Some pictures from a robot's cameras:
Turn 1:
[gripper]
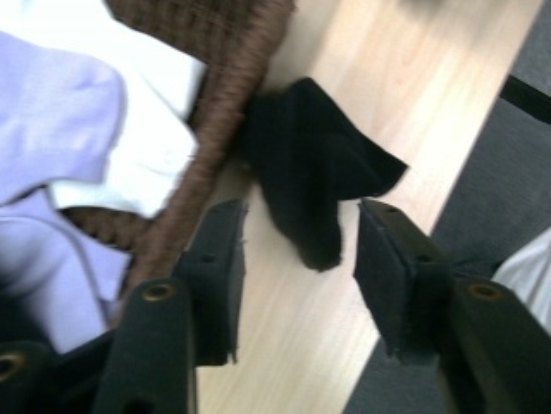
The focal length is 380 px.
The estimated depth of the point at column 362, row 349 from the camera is 27.2 centimeters.
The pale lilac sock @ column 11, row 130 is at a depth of 19.7 centimeters.
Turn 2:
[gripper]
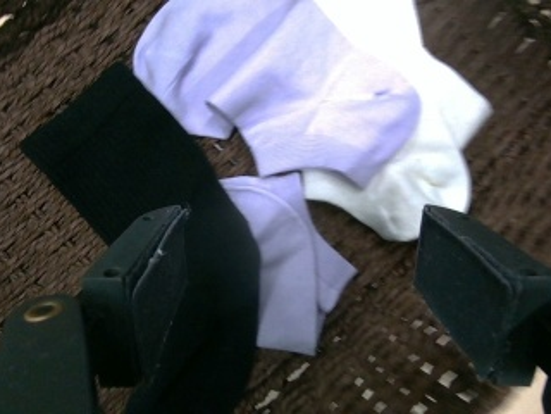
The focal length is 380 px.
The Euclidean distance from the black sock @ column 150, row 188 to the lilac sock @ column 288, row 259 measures 8.5 centimeters.
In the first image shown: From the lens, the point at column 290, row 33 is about 24.5 centimeters away.
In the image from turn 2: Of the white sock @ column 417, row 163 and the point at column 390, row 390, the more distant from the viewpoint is the white sock @ column 417, row 163.
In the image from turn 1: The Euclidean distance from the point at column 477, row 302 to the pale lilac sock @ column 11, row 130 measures 22.9 centimeters.
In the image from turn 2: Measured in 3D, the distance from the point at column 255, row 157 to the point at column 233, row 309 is 7.9 centimeters.
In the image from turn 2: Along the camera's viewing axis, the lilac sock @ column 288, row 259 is 20.4 centimeters out.
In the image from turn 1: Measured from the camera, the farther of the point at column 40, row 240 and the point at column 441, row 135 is the point at column 441, row 135.
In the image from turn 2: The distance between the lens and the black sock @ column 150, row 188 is 20.3 centimeters.
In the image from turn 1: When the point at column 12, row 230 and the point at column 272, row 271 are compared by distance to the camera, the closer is the point at column 12, row 230.
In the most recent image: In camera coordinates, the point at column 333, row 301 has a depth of 20.5 centimeters.
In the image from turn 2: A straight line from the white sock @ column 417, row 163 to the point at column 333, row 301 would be 8.8 centimeters long.
